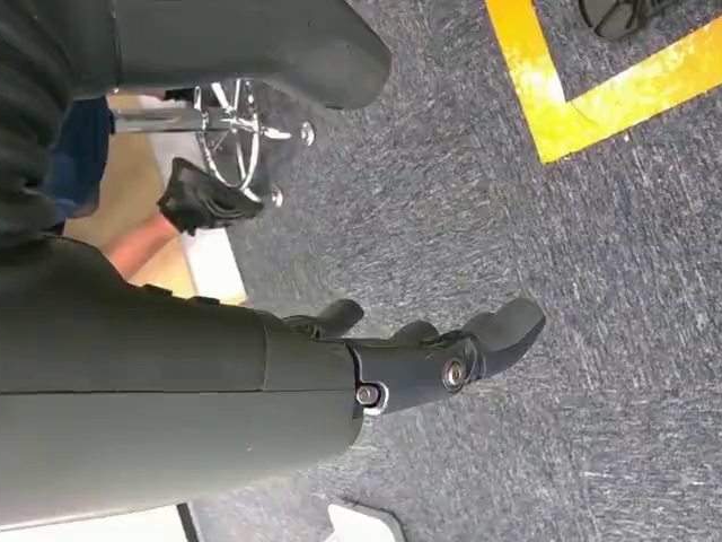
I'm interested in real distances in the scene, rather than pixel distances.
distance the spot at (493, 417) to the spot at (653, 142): 20.0 inches.
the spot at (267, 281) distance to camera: 52.0 inches.
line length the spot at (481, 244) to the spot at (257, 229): 27.7 inches.
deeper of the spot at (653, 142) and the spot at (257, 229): The spot at (257, 229).
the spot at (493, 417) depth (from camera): 32.4 inches.
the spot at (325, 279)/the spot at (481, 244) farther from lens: The spot at (325, 279).
